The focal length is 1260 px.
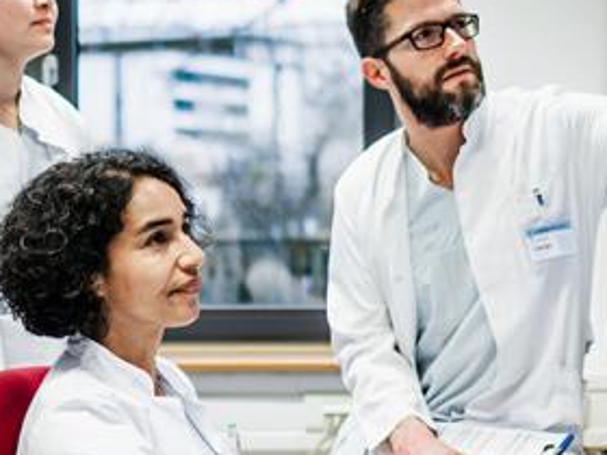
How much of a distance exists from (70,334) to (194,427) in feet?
0.66

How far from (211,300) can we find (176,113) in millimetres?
502

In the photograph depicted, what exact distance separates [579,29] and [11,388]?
1997 mm

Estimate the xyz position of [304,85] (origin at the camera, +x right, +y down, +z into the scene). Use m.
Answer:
(0.01, -0.38, 3.35)

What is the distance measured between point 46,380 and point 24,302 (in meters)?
0.13

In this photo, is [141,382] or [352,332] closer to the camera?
[141,382]

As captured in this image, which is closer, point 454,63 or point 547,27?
point 454,63

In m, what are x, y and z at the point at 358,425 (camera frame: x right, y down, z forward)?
(0.09, 0.33, 2.12)

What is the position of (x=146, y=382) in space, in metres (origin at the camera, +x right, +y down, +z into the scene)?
(-0.19, 0.19, 1.58)

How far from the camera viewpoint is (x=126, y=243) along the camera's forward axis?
1.60 metres

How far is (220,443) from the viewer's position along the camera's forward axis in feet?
5.58

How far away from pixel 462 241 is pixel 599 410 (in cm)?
106

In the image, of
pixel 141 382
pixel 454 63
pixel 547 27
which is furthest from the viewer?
pixel 547 27

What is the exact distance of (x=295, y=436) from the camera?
10.2 feet

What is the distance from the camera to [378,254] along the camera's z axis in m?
2.25

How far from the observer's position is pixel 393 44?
7.35ft

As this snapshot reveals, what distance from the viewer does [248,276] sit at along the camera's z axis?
11.1 ft

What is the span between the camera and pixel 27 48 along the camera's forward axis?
2.27m

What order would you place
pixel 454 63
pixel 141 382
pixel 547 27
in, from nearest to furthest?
pixel 141 382 < pixel 454 63 < pixel 547 27

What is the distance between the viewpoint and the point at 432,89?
2.20 metres

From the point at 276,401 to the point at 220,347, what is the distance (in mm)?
239

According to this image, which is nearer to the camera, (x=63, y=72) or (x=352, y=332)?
(x=352, y=332)

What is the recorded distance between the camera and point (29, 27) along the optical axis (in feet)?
7.34
